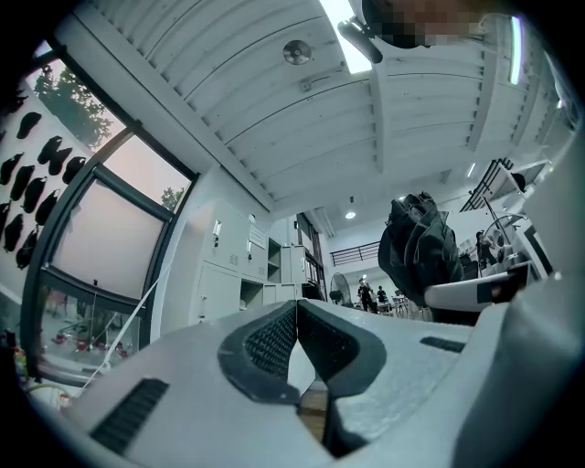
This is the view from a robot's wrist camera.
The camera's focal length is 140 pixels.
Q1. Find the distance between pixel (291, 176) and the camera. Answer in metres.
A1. It's 2.00 m away.

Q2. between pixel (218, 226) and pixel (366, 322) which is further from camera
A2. The farther one is pixel (218, 226).

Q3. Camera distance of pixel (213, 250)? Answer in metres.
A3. 0.73 m from the camera.

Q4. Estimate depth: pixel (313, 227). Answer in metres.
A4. Approximately 5.07 m.

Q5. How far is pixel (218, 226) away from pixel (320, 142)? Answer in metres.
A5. Approximately 1.55 m.

